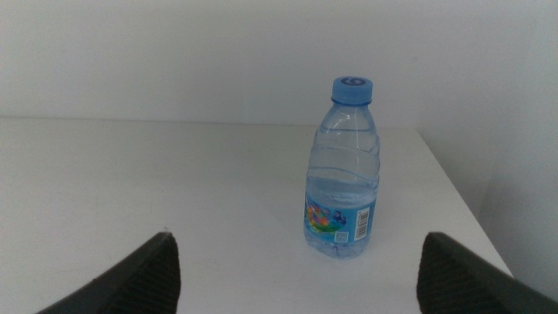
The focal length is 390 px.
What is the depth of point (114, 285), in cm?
8.4
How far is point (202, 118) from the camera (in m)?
0.654
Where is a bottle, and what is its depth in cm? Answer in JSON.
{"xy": [343, 165], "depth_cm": 32.9}
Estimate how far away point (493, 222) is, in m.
0.667
